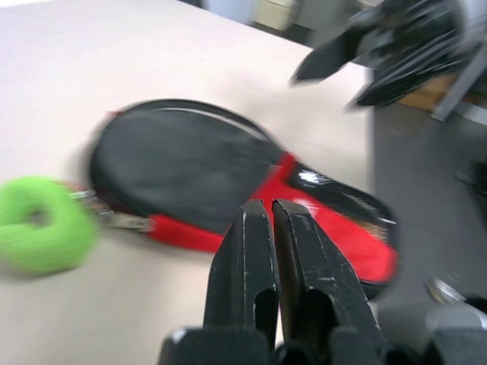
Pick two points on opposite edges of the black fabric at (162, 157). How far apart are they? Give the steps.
Actual size ≈ 14.4 cm
Edge pixels: (98, 143), (263, 179)
Apparent size = sqrt((263 - 98)^2 + (179 - 143)^2) = 169 px
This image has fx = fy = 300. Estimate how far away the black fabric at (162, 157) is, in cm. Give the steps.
Distance from the camera = focal length * actual size / apparent size = 300 * 14.4 / 169 = 25.6 cm
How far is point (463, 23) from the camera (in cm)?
19.5
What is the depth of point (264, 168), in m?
0.285
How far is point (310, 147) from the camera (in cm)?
35.4
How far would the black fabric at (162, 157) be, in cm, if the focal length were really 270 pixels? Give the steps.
Distance from the camera = focal length * actual size / apparent size = 270 * 14.4 / 169 = 23.0 cm
